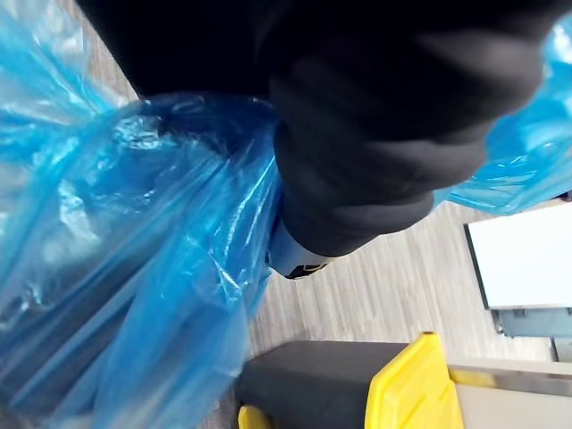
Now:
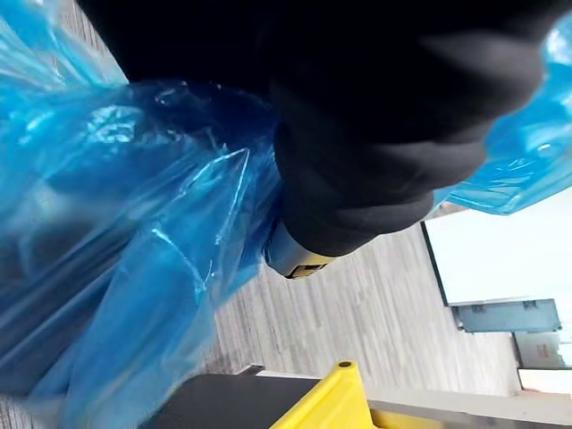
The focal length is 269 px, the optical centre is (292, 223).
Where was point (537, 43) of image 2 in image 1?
on the gripper
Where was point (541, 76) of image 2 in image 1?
on the gripper
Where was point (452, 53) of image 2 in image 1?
on the gripper
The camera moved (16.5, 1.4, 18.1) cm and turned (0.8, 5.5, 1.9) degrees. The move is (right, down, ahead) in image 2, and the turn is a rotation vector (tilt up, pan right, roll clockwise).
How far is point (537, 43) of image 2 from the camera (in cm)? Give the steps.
Match in image 1: it moves with the camera, so can't triangulate
Depth by eye ≈ 4.3 cm
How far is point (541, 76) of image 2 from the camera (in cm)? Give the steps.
Match in image 1: it moves with the camera, so can't triangulate
Depth by eye ≈ 4.8 cm
